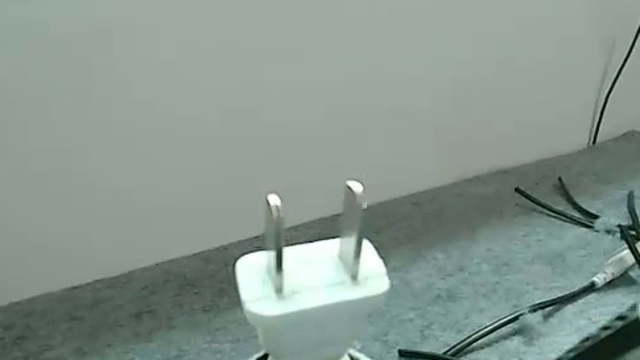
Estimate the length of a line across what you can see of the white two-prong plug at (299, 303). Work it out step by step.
Real size ≈ 2.5 cm
Endpoints: (248, 318), (388, 279)
Apparent size = √((388 − 248)² + (318 − 279)²) = 145 px
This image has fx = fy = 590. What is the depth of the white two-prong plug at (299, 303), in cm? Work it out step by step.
Distance = focal length × real size / apparent size = 590 × 2.5 / 145 = 10.2 cm
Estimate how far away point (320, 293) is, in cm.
10.1
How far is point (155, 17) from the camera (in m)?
0.38
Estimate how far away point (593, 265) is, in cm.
42.0
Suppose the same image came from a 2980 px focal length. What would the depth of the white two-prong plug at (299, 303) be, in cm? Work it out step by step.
Distance = focal length × real size / apparent size = 2980 × 2.5 / 145 = 51.4 cm
